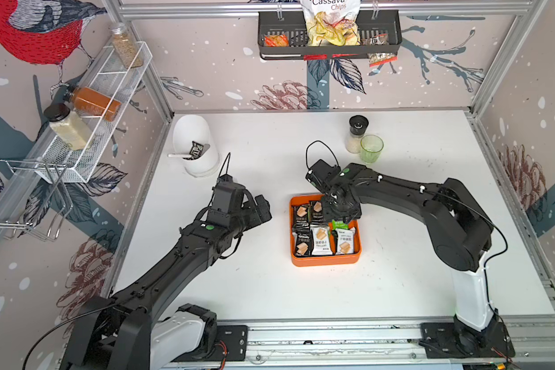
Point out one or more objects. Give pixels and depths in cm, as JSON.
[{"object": "black cap spice shaker", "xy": [359, 125], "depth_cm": 103.1}, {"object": "white rounded container", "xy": [192, 140], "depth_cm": 105.9}, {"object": "green translucent cup", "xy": [371, 146], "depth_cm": 107.3}]
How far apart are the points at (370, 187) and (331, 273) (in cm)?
34.3
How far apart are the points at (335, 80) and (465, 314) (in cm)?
81.8
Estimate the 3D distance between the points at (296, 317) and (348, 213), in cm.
27.9
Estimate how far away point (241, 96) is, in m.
1.228
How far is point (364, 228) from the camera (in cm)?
92.2
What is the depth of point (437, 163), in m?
1.077
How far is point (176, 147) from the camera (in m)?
0.978
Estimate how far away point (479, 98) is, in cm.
120.8
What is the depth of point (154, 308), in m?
0.448
